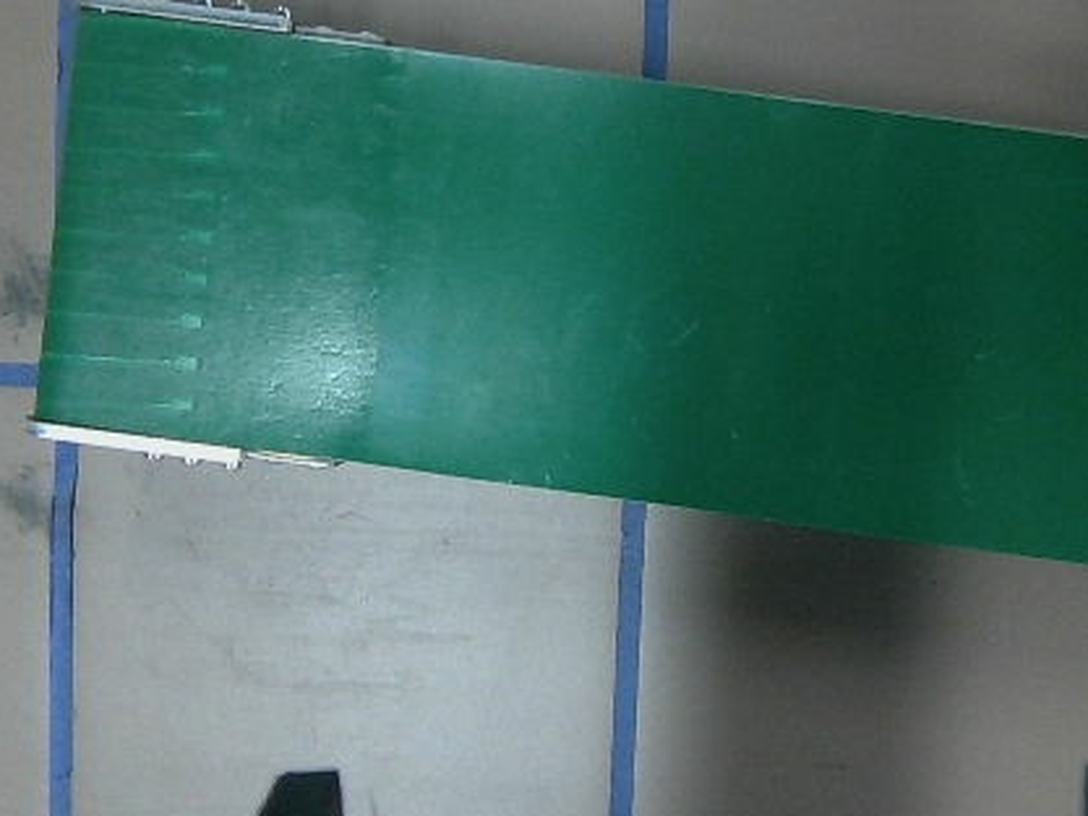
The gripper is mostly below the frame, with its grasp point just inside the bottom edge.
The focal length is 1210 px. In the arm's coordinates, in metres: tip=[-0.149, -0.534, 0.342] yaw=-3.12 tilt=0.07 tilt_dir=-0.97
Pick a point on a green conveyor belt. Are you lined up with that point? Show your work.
Green conveyor belt: pixel (773, 308)
Going straight down, the gripper lands at: (673, 481)
Gap right in the picture ≈ 0.036 m
Gap up in the picture ≈ 0.061 m
Picture right, in the arm's axes = (cos(yaw), sin(yaw)) = (cos(-3.12), sin(-3.12)) = (-1.000, -0.022)
Picture up, in the arm's axes = (-sin(yaw), cos(yaw)) = (0.022, -1.000)
Move = gap right × picture right + gap up × picture up = 0.036 × (-1.000, -0.022) + 0.061 × (0.022, -1.000) = (-0.035, -0.062) m
Goal = tip + move = (-0.149, -0.534) + (-0.035, -0.062) = (-0.184, -0.596) m
Distance to move = √((-0.035)² + (-0.062)²) = 0.071 m
Lined up (within 0.02 m)? 0.071 ≥ 0.02, so no
